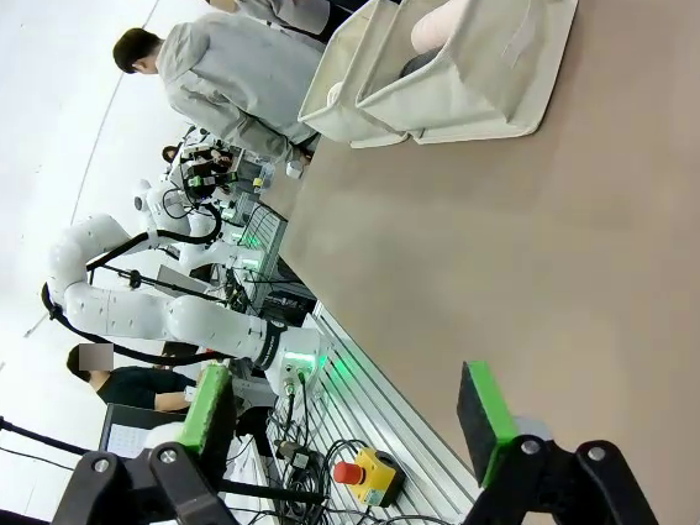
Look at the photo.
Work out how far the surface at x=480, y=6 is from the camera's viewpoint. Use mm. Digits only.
373
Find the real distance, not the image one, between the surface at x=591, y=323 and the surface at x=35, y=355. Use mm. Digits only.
5061
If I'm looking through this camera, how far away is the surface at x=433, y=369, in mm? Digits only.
472
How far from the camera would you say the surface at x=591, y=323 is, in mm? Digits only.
313
